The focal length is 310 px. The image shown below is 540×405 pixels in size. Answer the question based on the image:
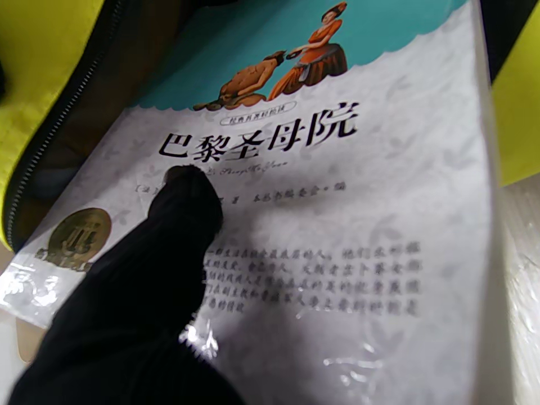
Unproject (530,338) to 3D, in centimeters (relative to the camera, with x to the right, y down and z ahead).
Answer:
(13.4, 7.1, 17.4)

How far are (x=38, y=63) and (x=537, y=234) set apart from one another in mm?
241

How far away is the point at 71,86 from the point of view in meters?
0.12

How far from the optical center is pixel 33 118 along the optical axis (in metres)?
0.11

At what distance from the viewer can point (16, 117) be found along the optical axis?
11.3 cm

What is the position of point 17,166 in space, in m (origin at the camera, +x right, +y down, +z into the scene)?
(-0.106, -0.015, 0.117)

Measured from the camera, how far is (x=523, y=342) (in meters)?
0.18

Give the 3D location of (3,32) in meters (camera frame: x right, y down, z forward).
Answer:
(-0.099, -0.064, 0.102)

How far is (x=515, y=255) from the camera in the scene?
176mm

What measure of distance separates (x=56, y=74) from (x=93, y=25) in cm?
2.4

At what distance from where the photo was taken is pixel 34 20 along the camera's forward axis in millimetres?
105

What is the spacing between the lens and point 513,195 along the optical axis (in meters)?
0.17

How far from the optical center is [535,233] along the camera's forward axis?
16.9 cm

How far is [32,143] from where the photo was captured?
0.12 meters
